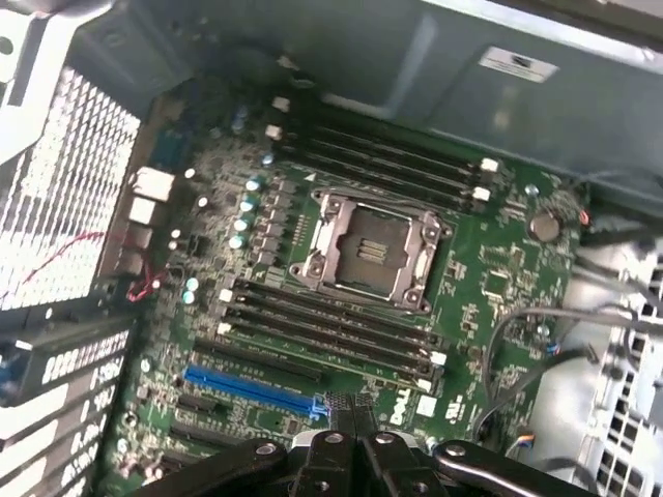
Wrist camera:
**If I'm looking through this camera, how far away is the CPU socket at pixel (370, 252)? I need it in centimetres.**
29 cm

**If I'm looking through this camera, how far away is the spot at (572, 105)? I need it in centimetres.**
20 cm

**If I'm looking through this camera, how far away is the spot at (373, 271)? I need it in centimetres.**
29 cm

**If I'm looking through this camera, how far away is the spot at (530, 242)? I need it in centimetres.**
30 cm

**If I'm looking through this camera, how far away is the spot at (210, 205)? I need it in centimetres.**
29 cm

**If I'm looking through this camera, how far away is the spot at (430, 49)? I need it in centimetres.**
19 cm

